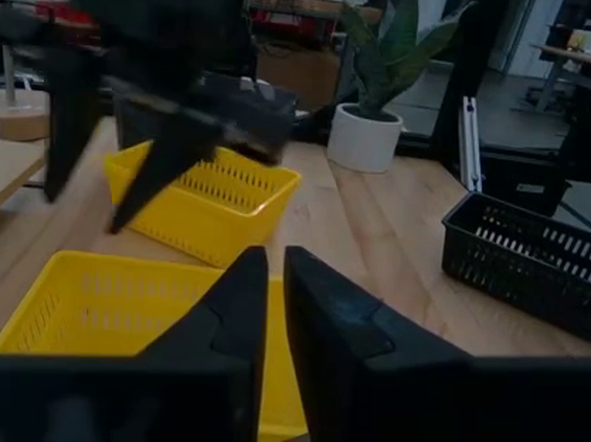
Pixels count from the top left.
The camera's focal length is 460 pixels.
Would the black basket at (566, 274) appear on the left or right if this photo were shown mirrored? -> left
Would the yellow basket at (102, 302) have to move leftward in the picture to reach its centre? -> no
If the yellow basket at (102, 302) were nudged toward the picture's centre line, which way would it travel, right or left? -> right
